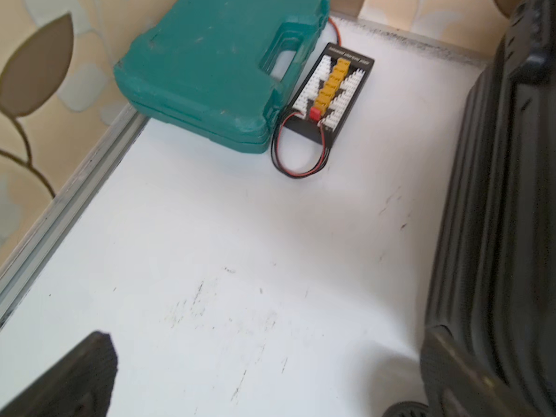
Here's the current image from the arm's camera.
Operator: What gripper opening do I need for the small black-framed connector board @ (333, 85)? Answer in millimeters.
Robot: About 66 mm, judging by the image.
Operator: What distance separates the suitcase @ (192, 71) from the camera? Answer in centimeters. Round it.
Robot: About 34 cm from the camera.
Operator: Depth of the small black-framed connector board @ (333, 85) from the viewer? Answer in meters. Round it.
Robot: Somewhere near 0.38 m.
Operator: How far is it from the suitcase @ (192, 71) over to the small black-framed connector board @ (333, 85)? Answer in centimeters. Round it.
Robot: Roughly 16 cm.
